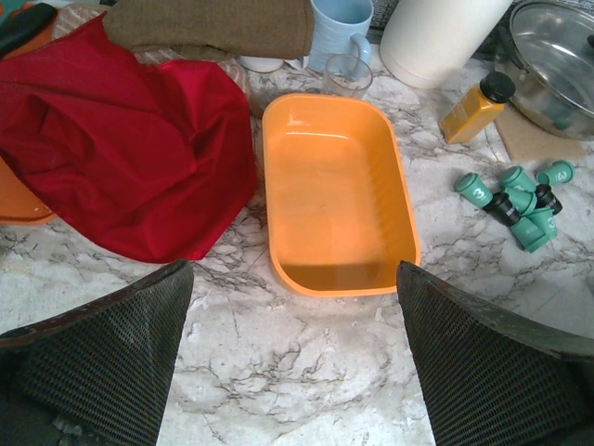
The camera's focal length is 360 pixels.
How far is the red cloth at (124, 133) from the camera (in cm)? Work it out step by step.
True size ≈ 19.5 cm
Opposite edges: (83, 233), (152, 66)
Size in the image = √((152 − 83)² + (233 − 66)²) = 181 px
Distance from the camera = focal length × true size ÷ size in the image = 360 × 19.5 ÷ 181 = 38.8 cm
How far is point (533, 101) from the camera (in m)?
0.547
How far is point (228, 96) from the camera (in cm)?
43.9
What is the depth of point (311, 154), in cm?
47.9
